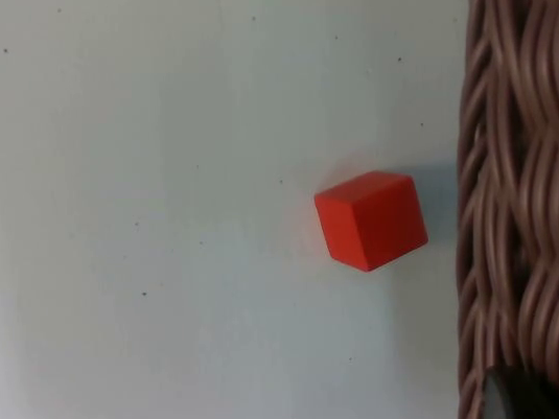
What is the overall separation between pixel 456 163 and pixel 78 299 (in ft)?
0.550

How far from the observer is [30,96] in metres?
0.212

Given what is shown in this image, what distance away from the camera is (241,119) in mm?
241

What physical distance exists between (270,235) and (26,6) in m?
0.114

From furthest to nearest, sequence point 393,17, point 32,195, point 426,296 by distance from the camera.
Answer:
point 426,296 → point 393,17 → point 32,195

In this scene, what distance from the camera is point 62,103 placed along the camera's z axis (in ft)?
0.707

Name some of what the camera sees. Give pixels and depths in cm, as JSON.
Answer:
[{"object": "small red cube", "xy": [372, 220], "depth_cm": 23.6}]

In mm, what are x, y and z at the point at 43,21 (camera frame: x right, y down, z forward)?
(-75, -60, 211)

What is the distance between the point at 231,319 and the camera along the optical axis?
0.248 m

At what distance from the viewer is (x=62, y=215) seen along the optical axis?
21.9cm

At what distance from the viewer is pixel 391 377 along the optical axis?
282 millimetres

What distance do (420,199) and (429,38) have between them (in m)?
0.068

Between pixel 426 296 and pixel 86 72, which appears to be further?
pixel 426 296

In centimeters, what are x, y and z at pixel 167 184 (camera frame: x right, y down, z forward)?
(-4.0, -0.9, 23.3)

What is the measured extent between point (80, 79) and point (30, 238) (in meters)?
0.055

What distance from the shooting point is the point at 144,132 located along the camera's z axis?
22.7 centimetres

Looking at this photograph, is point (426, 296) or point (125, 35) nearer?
point (125, 35)

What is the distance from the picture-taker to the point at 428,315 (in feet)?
0.943
